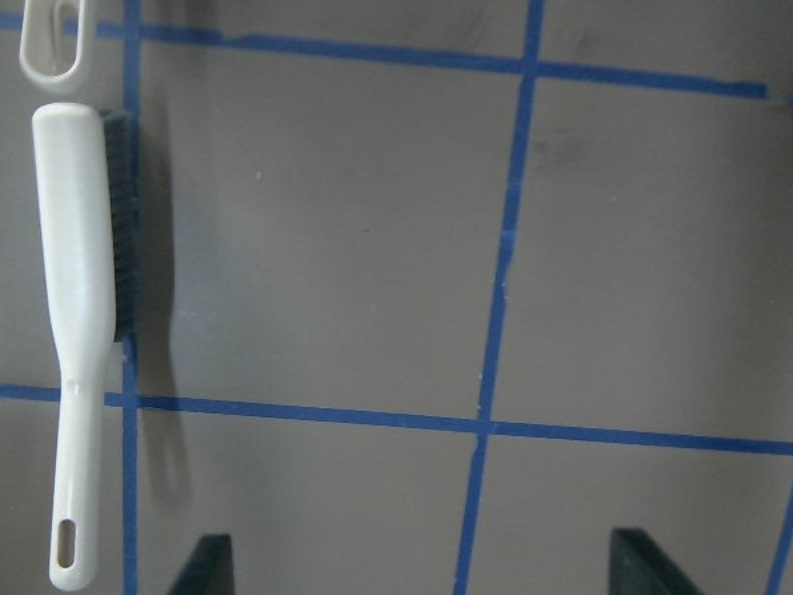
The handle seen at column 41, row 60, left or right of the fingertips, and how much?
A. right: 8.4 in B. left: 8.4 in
B.
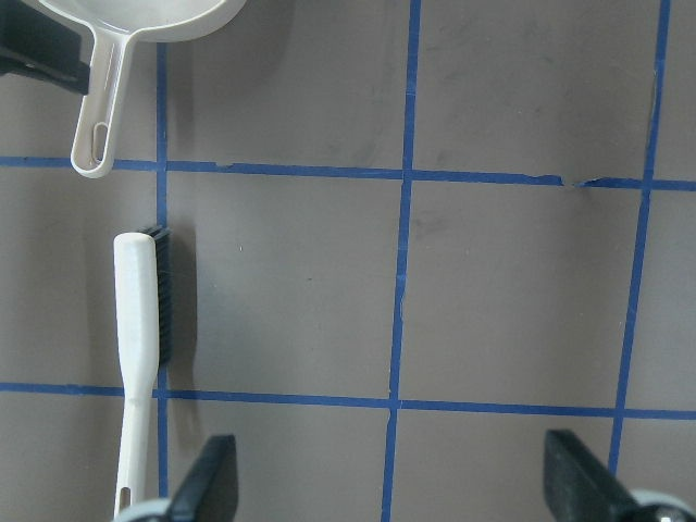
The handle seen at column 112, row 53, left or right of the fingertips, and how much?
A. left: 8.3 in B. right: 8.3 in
A.
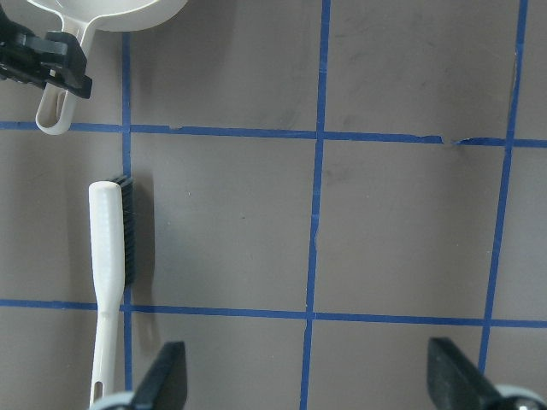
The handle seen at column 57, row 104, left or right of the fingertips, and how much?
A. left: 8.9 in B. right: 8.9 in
A.
